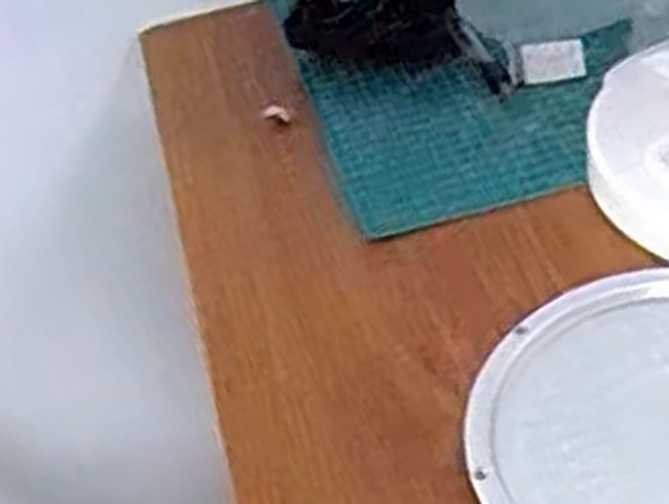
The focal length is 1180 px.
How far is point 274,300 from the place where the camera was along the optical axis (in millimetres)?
634

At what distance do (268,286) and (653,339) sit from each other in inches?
8.47

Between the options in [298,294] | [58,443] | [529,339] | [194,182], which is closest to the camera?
[529,339]

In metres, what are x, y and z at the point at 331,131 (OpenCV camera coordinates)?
(-0.002, -0.073, 0.719)

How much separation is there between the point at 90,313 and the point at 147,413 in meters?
0.120

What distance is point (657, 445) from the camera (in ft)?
1.621

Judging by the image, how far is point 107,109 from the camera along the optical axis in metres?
0.783

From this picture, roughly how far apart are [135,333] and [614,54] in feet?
1.514

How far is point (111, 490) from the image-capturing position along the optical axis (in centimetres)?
107.9

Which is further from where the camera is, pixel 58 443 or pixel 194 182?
pixel 58 443

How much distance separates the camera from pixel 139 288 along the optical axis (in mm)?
931

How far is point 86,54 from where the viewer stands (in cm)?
74.4

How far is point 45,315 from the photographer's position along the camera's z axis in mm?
954

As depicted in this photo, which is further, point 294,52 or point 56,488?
point 56,488

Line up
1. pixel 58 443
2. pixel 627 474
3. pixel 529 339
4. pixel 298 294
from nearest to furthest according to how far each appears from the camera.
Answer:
pixel 627 474 → pixel 529 339 → pixel 298 294 → pixel 58 443

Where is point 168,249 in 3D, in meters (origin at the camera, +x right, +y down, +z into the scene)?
(-0.125, -0.002, 0.911)

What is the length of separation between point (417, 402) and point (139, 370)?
0.507m

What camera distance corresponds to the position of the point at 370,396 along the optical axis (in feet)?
1.780

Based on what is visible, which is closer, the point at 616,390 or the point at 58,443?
the point at 616,390

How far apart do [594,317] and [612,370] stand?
0.031 metres

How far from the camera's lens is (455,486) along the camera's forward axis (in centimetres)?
49.0

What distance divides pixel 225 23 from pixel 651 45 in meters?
0.324

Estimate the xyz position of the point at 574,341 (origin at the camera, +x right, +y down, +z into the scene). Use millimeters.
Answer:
(110, 41, 540)
